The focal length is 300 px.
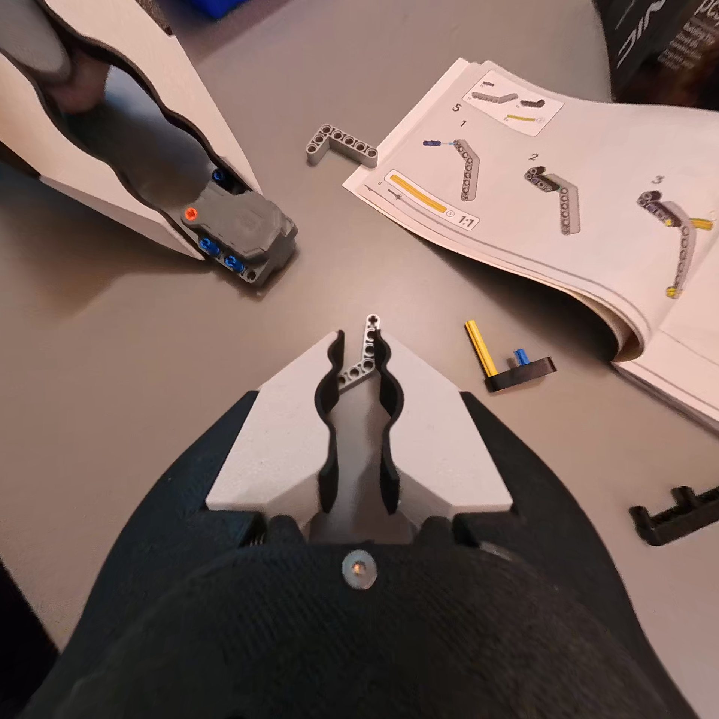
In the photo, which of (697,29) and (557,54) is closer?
(697,29)

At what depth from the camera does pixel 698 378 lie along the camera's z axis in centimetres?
15.4

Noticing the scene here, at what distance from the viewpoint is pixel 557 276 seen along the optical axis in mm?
140

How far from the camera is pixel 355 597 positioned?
0.152 feet

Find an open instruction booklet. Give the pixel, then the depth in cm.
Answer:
(545, 202), 16.0 cm

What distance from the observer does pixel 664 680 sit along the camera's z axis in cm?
4.2

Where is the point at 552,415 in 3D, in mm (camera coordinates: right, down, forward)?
(99, 29, 156)

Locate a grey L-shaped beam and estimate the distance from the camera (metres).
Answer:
(338, 146), 0.183 metres

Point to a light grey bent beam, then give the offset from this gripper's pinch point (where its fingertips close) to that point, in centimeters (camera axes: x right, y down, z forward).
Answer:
(356, 372), offset (-0.2, 2.1, 0.7)

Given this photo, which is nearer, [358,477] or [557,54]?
[358,477]

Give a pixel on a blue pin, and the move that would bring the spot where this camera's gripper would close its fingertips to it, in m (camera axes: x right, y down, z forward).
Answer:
(522, 357), offset (0.082, 0.013, -0.001)

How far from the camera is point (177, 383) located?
0.159 metres

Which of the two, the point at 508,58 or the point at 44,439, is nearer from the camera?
the point at 44,439

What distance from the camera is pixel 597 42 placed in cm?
20.3

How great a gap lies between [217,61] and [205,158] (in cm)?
7.6

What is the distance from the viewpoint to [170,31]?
0.406 feet

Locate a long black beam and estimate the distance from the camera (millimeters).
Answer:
(669, 517), 142 millimeters

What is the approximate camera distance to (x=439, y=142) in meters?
0.187

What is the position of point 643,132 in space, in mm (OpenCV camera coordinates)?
(150, -120, 159)

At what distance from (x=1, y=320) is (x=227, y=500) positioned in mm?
203

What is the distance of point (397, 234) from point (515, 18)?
18.5cm

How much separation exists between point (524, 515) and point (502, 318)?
0.126m
